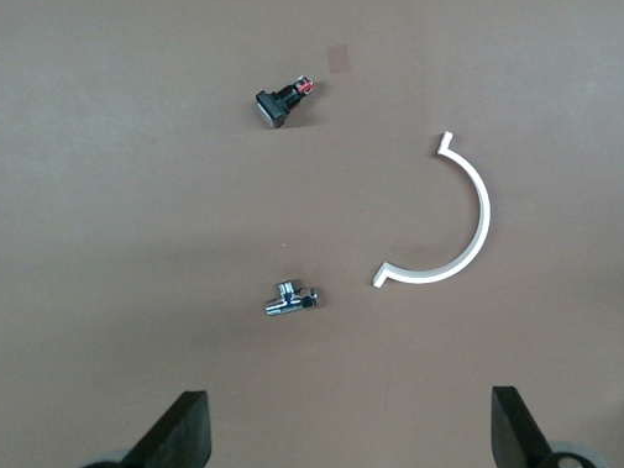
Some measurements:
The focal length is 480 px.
Query: So is the silver fitting left of the fingers, or right of them?
Result: left
Query: So is the white curved clip left of the fingers, or right of them?
Result: right
Query: How much more must the gripper move forward for its fingers to be level with the white curved clip? Report lengths in inches. Leave out the unit.
Result: 15.4
Query: The silver fitting — depth? Report lengths in inches. Leave out the unit.
Result: 22.3
